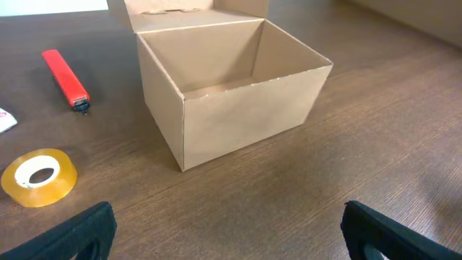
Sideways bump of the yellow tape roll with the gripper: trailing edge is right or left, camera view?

Right.

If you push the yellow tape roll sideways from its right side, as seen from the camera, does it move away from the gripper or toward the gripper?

Away from the gripper.

